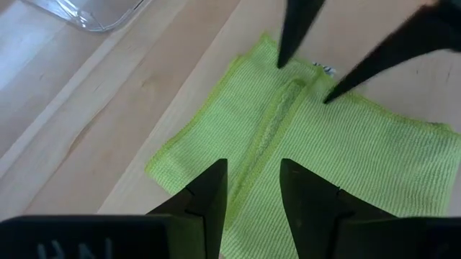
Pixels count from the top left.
Q: Shift needed to aim at the raised ridge seen at <277, 116>, excluding any forward motion? Give it in metres. Use a full sentence.
A: Pointing the fingers straight at the raised ridge seen at <277, 116> calls for a shift of 0.026 metres right and 0.003 metres up.
Q: Camera-to-raised ridge seen at <277, 116> range? Give it in metres. Use a full sentence.
A: The distance from the camera to the raised ridge seen at <277, 116> is 0.188 metres.
